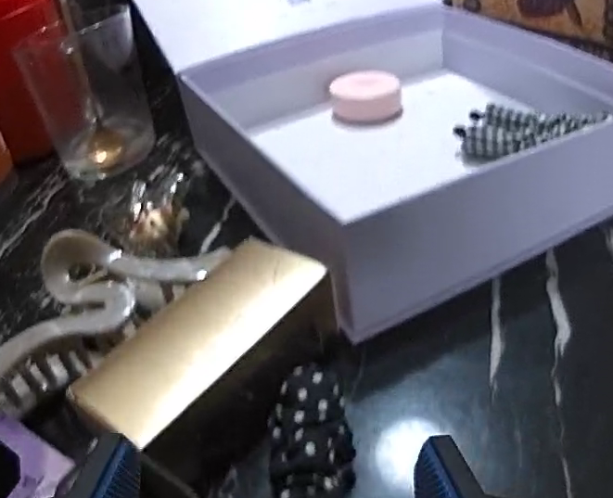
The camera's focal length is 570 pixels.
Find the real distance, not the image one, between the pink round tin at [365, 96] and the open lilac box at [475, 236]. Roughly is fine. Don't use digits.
Seventeen centimetres.
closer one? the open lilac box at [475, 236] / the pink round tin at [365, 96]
The open lilac box.
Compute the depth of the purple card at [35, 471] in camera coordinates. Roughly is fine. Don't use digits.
Eighteen centimetres.
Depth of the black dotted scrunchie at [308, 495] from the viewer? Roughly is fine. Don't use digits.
Sixteen centimetres.
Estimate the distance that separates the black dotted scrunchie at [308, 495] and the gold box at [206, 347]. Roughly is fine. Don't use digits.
Six centimetres.
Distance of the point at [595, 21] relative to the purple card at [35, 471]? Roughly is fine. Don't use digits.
Forty-three centimetres.
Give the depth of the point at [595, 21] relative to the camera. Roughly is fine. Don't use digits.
Thirty-five centimetres.
